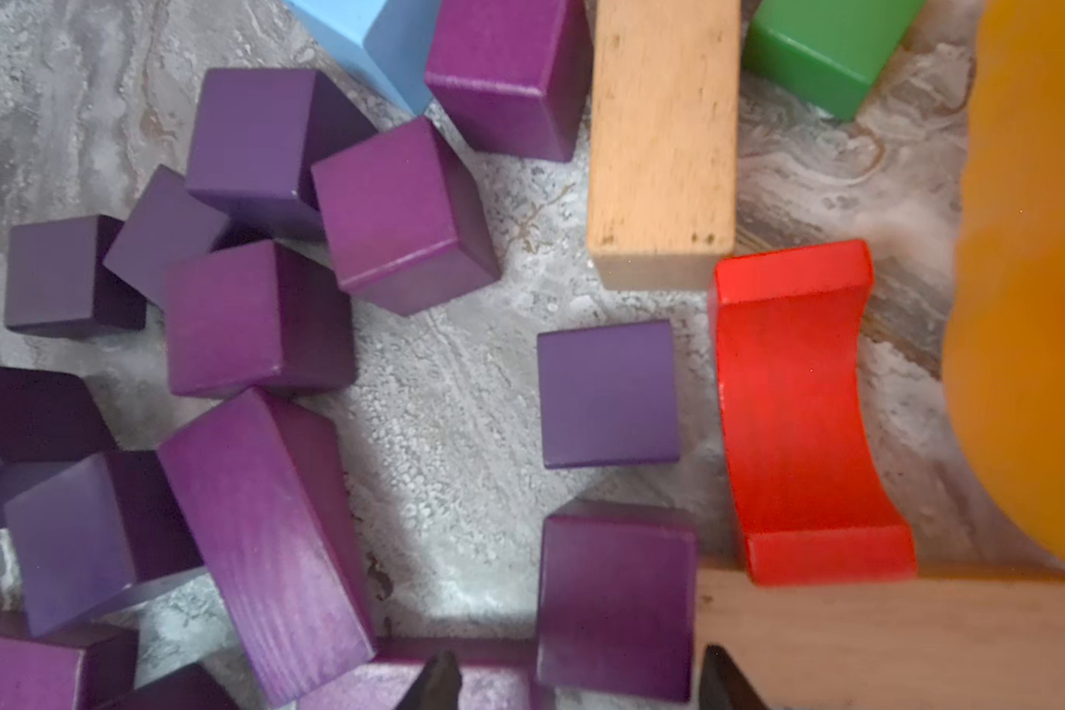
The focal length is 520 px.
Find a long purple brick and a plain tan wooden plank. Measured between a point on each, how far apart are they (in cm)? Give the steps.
Long purple brick: at (253, 465), depth ≈ 11.9 cm
Plain tan wooden plank: at (666, 88), depth ≈ 10.4 cm
Offset in the image plane ≈ 11.7 cm
Depth offset = 11.9 - 10.4 = 1.5 cm
Straight-line distance = √(offset in the image plane² + depth offset²) = √(11.7² + 1.5²) = 11.8 cm
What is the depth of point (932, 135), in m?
0.122
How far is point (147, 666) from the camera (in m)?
0.145
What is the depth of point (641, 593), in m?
0.097
